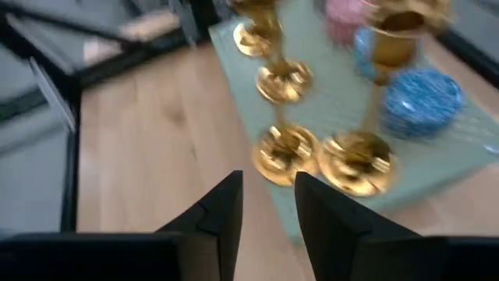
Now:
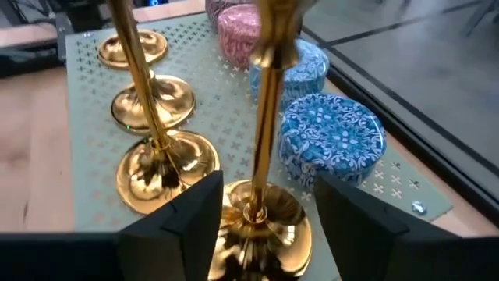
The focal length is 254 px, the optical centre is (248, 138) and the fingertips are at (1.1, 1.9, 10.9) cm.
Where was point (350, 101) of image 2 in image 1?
[440, 74]
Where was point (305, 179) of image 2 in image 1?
[397, 129]
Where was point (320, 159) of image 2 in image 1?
[409, 117]
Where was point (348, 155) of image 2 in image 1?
[430, 114]
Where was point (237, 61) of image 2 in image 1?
[344, 40]
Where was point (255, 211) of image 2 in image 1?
[362, 149]
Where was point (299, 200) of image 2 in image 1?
[390, 144]
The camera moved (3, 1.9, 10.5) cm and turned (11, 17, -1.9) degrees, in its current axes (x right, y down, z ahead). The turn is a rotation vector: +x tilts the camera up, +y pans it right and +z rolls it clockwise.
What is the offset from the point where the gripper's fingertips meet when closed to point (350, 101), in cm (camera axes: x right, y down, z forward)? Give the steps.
Same point in image 1: (440, 74)
Lens distortion: small
Corrected for the turn = (440, 74) rotated by (-11, -17, 1.9) degrees = (339, 134)
Parallax in y = 134 - 101 = 33 px
Pixels from centre = 134 - 138 = -4 px
Depth = (focal length × move down - pixels from centre × move ahead) / parallax = (254 × 1.9 - (-4) × 10.5) / 33 = (482.6 - (-42)) / 33 = 524.6 / 33 = 15.9 cm
Right of the camera = (x - centre x) × depth / focal length = (350 - 248) × 15.9 / 254 = 6.4 cm
Down from the camera = (y - centre y) × depth / focal length = (101 - 138) × 15.9 / 254 = -2.3 cm
From the fingertips = (right, down, depth) - fingertips = (6.4, -2.3, 15.9) - (1.1, 1.9, 10.9) = (5.3, -4.2, 5.0) cm
Between the fingers? no
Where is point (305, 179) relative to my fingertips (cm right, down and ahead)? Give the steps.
Same point in image 1: (397, 129)
Lens distortion: small
Corrected for the turn = (397, 129) rotated by (-11, -17, 1.9) degrees = (309, 180)
Parallax in x = 309 - 305 = 4 px, too small to triangulate
Depth by eye ≈ 14.7 cm
Right of the camera = (x - centre x) × depth / focal length = (305 - 248) × 14.7 / 254 = 3.3 cm
Down from the camera = (y - centre y) × depth / focal length = (179 - 138) × 14.7 / 254 = 2.4 cm
From the fingertips = (right, down, depth) - fingertips = (3.3, 2.4, 14.7) - (1.1, 1.9, 10.9) = (2.2, 0.5, 3.8) cm
Between the fingers? no
